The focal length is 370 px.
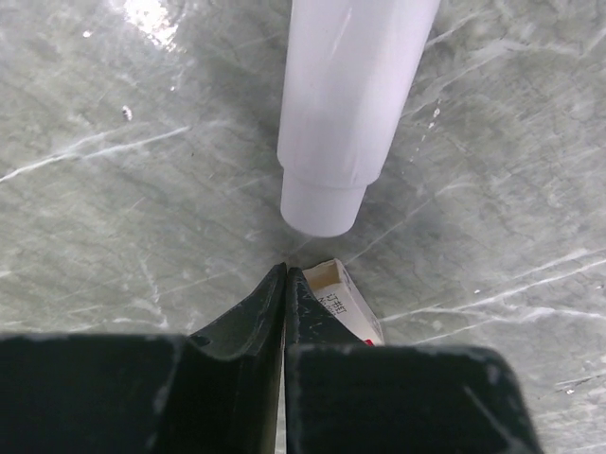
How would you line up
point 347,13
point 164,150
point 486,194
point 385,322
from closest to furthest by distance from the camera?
point 347,13
point 164,150
point 486,194
point 385,322

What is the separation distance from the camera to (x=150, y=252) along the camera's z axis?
14.7 cm

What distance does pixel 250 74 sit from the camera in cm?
10.8

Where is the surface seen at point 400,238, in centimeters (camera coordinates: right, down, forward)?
(4.1, 0.4, 15.5)

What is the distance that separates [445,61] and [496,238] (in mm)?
85

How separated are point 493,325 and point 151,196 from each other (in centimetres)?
18.7

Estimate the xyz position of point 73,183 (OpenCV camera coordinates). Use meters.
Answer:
(-0.078, -0.015, 0.125)

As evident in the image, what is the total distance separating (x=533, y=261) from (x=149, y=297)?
17.7 cm

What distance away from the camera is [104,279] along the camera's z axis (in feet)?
0.506

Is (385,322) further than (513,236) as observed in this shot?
Yes

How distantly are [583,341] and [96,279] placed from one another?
0.892 feet

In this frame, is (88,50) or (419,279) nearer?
(88,50)

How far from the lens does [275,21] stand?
99 millimetres

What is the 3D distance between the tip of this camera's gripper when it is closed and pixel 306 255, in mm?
12

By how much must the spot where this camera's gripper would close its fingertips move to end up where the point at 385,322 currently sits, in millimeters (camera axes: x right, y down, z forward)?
(49, 30, 42)

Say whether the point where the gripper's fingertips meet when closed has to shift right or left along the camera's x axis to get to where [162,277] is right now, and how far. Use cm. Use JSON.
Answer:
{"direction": "left", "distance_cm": 5.3}

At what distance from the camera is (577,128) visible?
129mm

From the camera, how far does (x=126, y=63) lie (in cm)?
10.3

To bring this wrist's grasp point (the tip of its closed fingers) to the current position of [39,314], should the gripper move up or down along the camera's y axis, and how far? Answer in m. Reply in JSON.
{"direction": "down", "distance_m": 0.021}

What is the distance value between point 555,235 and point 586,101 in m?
0.062

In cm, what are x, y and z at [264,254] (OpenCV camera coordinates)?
(-1.5, 1.1, 15.4)

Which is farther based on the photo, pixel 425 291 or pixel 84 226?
pixel 425 291

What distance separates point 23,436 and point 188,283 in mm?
135

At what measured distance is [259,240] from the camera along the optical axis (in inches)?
5.85

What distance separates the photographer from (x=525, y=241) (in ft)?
0.535

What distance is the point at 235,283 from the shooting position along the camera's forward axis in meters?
0.163

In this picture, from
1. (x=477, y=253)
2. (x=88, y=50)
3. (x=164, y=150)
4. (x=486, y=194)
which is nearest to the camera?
(x=88, y=50)
